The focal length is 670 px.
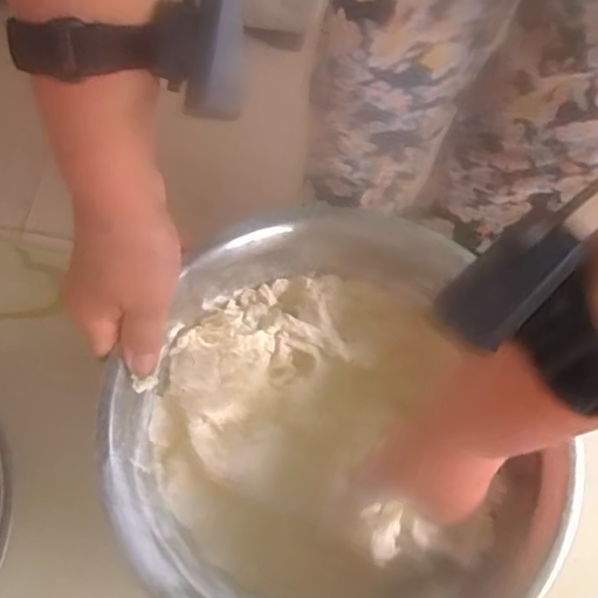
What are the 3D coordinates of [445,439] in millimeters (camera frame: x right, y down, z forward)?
(77, 75, 361)

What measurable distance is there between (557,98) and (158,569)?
0.522m

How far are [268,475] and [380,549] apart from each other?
0.081 m

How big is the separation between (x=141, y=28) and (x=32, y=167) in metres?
0.849

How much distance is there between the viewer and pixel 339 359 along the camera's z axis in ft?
1.569

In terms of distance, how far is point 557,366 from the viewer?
1.017 feet

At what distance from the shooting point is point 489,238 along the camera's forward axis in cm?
85.8

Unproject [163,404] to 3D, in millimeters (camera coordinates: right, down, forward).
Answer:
(-95, 74, 461)

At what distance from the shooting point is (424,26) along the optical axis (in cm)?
58.1

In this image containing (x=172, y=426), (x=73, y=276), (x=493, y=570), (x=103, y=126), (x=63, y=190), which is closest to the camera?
(x=103, y=126)

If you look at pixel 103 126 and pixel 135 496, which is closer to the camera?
pixel 103 126

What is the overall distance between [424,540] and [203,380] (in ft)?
0.553

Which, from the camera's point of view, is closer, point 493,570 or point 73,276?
point 73,276

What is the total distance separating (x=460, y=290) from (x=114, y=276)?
0.613ft

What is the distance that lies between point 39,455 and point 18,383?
0.060m

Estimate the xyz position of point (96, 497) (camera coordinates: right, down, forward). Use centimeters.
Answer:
(-16.2, 15.9, 52.2)

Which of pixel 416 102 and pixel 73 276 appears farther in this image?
pixel 416 102

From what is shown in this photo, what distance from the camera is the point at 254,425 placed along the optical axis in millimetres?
441

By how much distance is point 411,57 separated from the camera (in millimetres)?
616

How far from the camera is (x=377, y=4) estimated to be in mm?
569

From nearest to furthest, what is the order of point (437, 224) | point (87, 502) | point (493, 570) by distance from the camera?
point (493, 570) < point (87, 502) < point (437, 224)

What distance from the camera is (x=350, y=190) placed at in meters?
0.837

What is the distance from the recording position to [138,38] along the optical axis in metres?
0.305
